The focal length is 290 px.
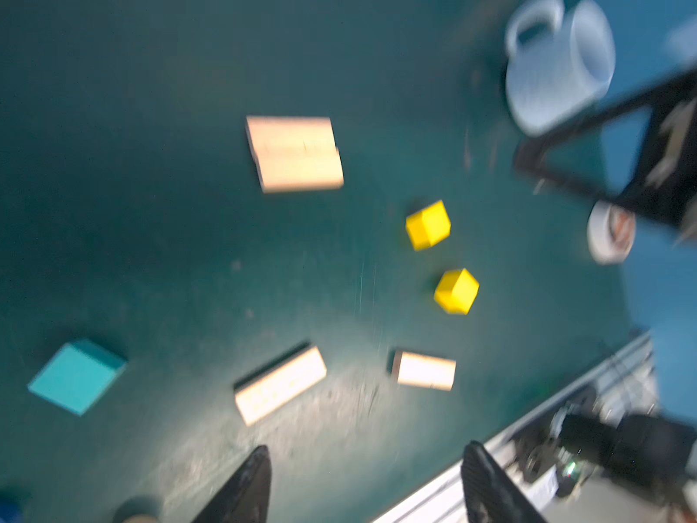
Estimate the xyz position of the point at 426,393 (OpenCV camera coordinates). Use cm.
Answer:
(9.0, 14.2, 31.9)

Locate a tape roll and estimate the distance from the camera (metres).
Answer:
(611,232), 0.479 metres

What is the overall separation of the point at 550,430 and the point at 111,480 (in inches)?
19.79

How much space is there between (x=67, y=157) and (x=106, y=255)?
0.066 metres

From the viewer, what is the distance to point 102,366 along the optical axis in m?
0.192

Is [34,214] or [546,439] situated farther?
[546,439]

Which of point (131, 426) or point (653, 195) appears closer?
point (653, 195)

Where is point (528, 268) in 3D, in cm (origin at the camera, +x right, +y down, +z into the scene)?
(26.4, 1.2, 41.2)

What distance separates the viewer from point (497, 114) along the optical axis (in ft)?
1.359

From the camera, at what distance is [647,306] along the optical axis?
0.516m

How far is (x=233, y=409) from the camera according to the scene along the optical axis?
0.242 metres

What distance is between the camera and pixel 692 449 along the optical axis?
27.0cm

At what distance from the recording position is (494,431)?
13.98 inches

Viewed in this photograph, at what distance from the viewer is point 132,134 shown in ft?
0.786

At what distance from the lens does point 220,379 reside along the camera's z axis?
241 mm

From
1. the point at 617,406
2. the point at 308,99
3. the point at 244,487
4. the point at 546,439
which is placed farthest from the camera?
the point at 617,406

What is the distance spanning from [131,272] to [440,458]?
35.0cm

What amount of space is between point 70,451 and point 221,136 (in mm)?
241
